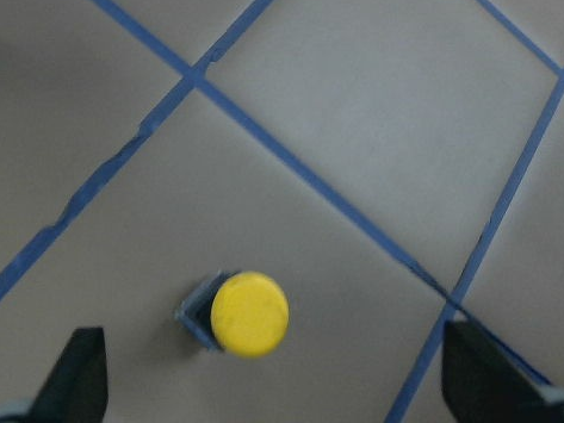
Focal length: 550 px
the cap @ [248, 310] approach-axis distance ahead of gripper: 10 cm
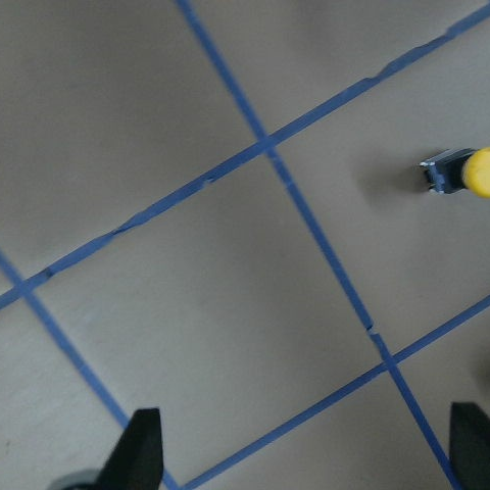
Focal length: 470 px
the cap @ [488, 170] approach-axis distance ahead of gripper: 25 cm
